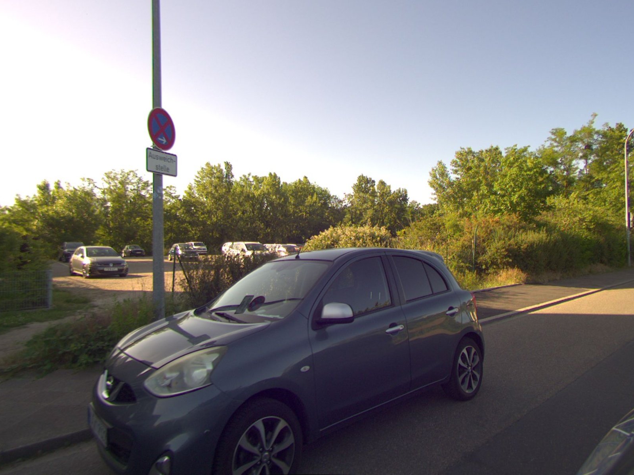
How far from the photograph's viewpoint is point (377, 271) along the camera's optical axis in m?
3.75

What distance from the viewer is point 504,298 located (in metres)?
10.5

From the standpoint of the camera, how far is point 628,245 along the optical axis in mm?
23923

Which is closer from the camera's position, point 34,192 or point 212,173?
point 34,192

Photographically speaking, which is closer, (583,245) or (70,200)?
(583,245)

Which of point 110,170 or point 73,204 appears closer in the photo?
point 73,204

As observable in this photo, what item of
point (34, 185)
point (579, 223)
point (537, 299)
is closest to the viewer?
point (537, 299)

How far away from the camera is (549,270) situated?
51.8 ft

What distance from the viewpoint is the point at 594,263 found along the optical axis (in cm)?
2056

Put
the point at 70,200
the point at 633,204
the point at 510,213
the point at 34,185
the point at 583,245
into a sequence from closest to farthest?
1. the point at 510,213
2. the point at 583,245
3. the point at 633,204
4. the point at 70,200
5. the point at 34,185

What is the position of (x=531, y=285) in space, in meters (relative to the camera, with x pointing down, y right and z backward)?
(1.57, 7.32, -13.60)

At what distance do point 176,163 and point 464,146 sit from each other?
38787 millimetres

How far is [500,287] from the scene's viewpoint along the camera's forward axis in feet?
41.2

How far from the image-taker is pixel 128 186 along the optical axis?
6852cm

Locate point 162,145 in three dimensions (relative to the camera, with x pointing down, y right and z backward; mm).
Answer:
(-1270, -2206, -5541)

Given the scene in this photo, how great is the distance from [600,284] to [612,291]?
2.05 m

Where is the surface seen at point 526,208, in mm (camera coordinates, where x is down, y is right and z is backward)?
(-1354, 9875, -18754)

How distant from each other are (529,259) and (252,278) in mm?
14143

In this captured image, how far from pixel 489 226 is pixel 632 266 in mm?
12725

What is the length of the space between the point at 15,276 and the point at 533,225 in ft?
61.9

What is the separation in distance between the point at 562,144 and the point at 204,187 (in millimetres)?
59657

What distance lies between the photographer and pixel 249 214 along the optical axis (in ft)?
261

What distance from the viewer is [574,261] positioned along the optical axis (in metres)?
17.8
